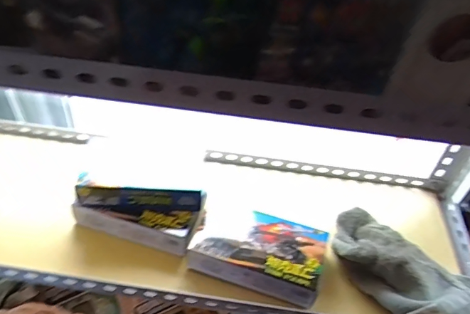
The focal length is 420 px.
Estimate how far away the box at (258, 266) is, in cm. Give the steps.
Edge pixels: (194, 237), (319, 278)
True size: about 17.3 cm
Size in pixels = sqrt((319 - 194)^2 + (278 - 237)^2) = 132 px
Distance from the camera = focal length * true size / size in pixels = 420 * 17.3 / 132 = 55.0 cm
